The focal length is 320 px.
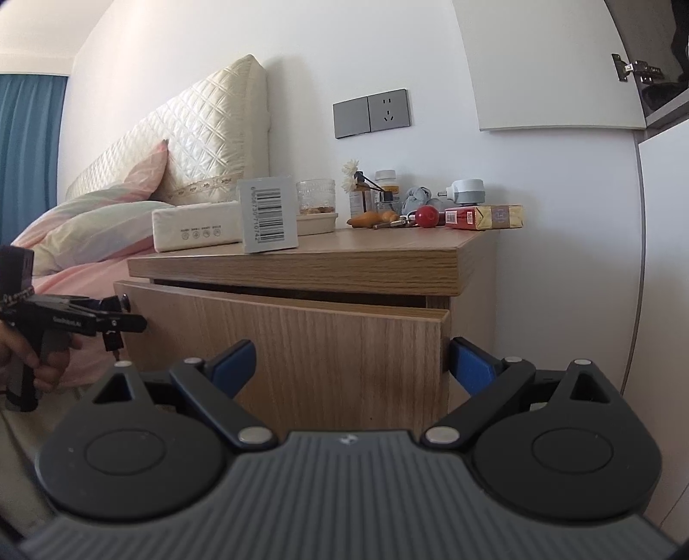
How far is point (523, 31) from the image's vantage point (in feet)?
1.385

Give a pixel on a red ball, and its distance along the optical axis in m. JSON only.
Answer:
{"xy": [426, 215], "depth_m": 0.389}

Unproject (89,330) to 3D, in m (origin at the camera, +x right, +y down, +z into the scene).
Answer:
(-0.234, 0.058, 0.212)

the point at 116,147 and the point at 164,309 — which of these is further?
the point at 116,147

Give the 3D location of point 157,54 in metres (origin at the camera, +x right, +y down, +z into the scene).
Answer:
(-0.816, -0.896, 0.946)

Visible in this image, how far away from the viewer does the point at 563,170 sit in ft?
1.558

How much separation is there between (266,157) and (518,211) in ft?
2.081

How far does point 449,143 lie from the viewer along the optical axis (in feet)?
1.867

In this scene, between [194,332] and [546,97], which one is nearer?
[194,332]

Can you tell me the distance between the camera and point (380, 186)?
0.585 meters

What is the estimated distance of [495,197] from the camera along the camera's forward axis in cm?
54.9

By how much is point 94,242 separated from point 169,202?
1.124ft

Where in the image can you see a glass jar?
[315,196]

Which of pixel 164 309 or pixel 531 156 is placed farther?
pixel 531 156

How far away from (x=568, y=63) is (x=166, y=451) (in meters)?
0.699

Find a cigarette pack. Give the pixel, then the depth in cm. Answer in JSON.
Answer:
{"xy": [482, 216], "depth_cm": 26.4}

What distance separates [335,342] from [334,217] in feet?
1.228

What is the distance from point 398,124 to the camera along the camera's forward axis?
606mm

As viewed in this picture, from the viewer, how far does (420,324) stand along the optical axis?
0.117 meters

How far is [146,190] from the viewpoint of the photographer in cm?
69.2
